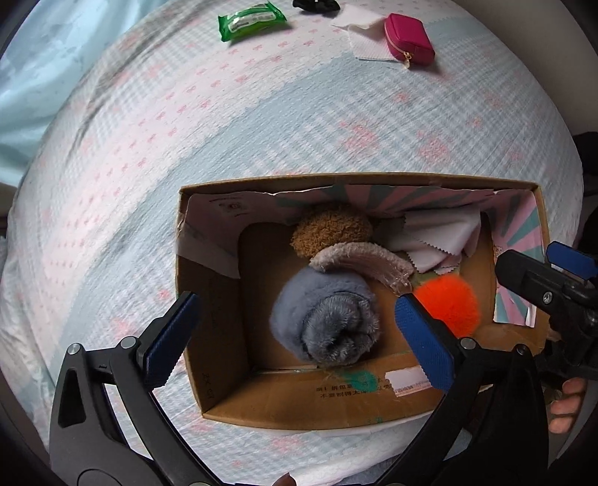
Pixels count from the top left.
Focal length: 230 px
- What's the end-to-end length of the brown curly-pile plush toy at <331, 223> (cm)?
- 6.1 cm
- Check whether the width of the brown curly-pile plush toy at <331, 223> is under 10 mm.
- No
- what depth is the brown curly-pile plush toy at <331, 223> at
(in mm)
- 166 mm
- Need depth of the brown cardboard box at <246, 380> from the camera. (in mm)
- 177 mm
